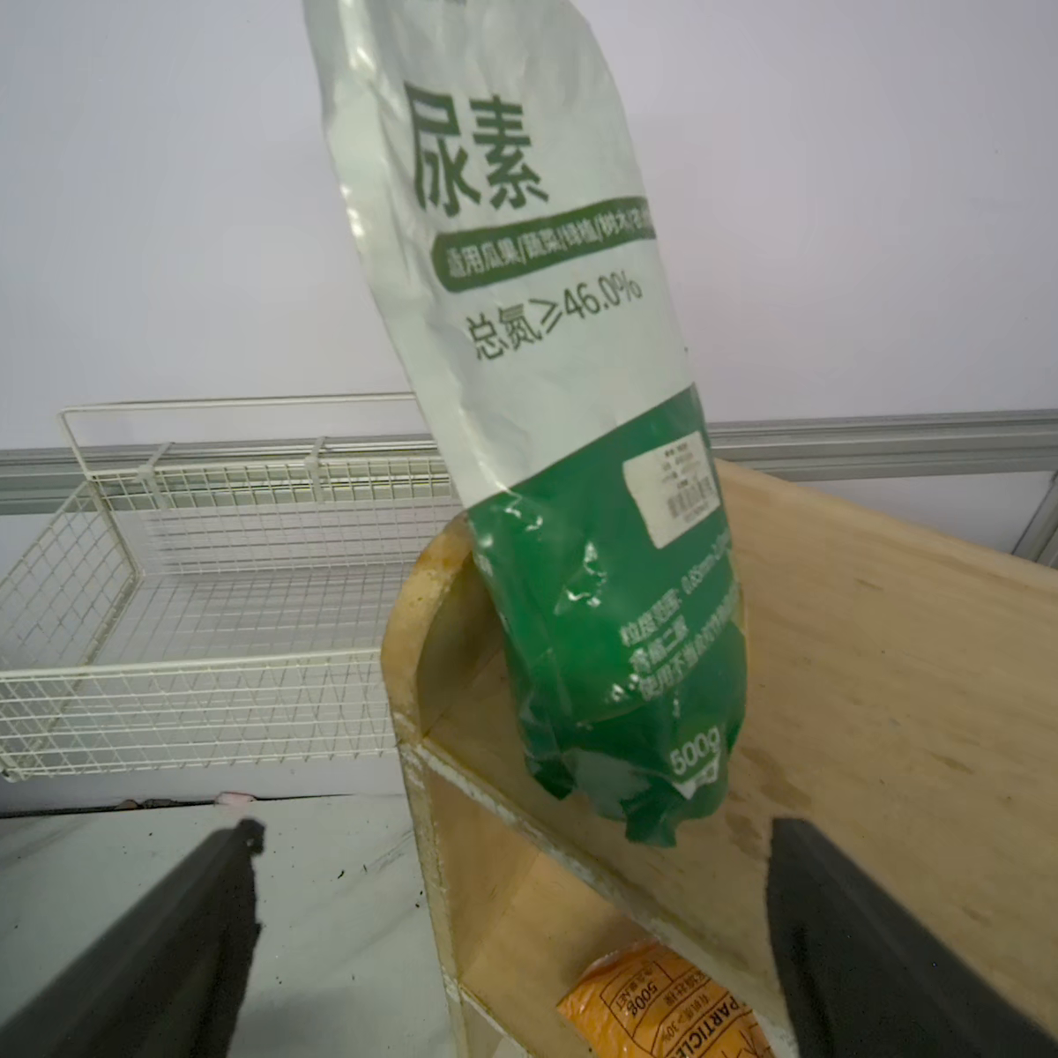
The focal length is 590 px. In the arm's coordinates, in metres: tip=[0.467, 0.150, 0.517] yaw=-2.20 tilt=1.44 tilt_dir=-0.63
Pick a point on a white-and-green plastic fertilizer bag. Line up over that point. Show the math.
White-and-green plastic fertilizer bag: pixel (548, 411)
Going straight down, the gripper lands at: (520, 1026)
Error right in the image ≈ 0.010 m
Error up in the image ≈ 0.065 m
Image right, in the arm's axes = (cos(yaw), sin(yaw)) = (cos(-2.20), sin(-2.20)) = (-0.589, -0.808)
Image up, in the arm's axes = (-sin(yaw), cos(yaw)) = (0.808, -0.589)
Move = error right × image right + error up × image up = 0.010 × (-0.589, -0.808) + 0.065 × (0.808, -0.589) = (0.047, -0.046) m
Goal = tip + move = (0.467, 0.150) + (0.047, -0.046) = (0.514, 0.104) m
Length of the move = √(0.047² + (-0.046)²) = 0.066 m
Lined up before the move (within 0.02 m)? 0.066 ≥ 0.02, so no
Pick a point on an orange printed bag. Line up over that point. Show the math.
Orange printed bag: pixel (658, 1000)
Going straight down, the gripper lands at: (520, 1026)
Error right in the image ≈ 0.060 m
Error up in the image ≈ 0.059 m
Image right, in the arm's axes = (cos(yaw), sin(yaw)) = (cos(-2.20), sin(-2.20)) = (-0.589, -0.808)
Image up, in the arm's axes = (-sin(yaw), cos(yaw)) = (0.808, -0.589)
Move = error right × image right + error up × image up = 0.060 × (-0.589, -0.808) + 0.059 × (0.808, -0.589) = (0.012, -0.083) m
Goal = tip + move = (0.467, 0.150) + (0.012, -0.083) = (0.479, 0.067) m
Length of the move = √(0.012² + (-0.083)²) = 0.084 m
Lined up before the move (within 0.02 m)? 0.084 ≥ 0.02, so no
